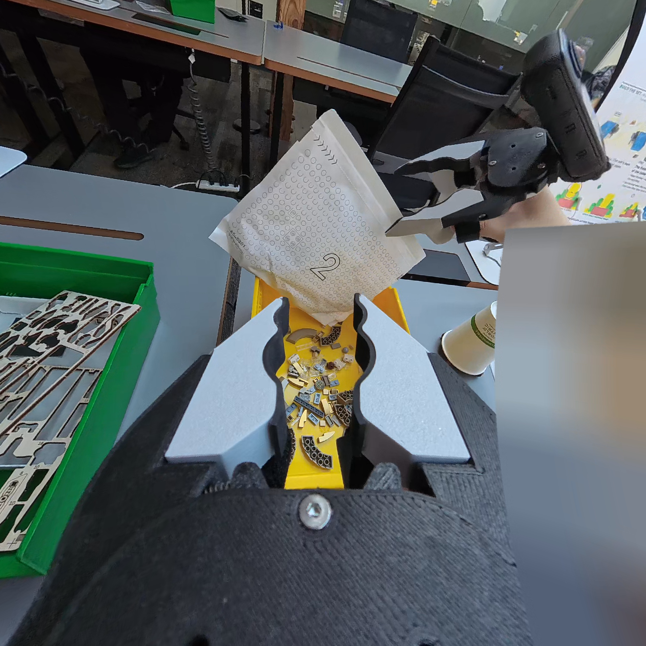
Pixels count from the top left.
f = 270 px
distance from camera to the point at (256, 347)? The point at (256, 347) sits about 0.097 m away.
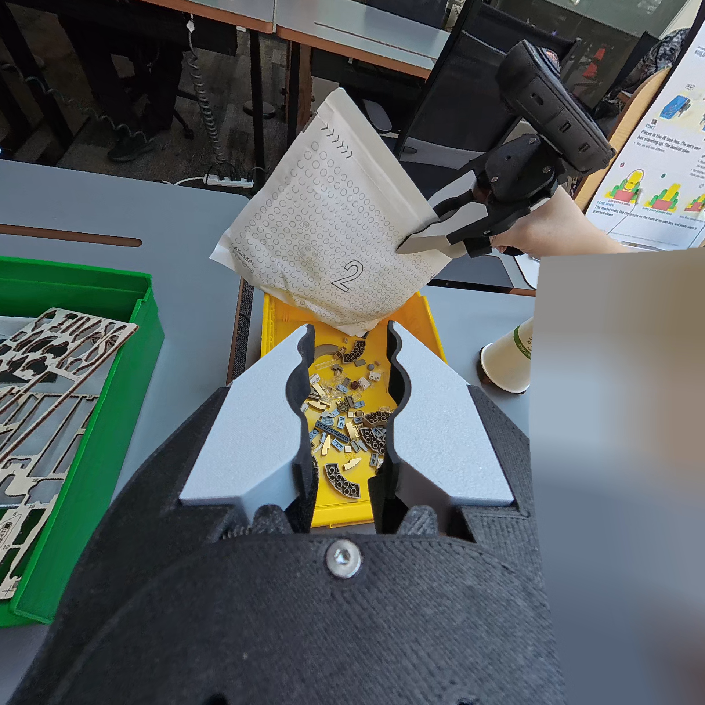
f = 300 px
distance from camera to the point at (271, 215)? The point at (271, 215) sits about 0.290 m away.
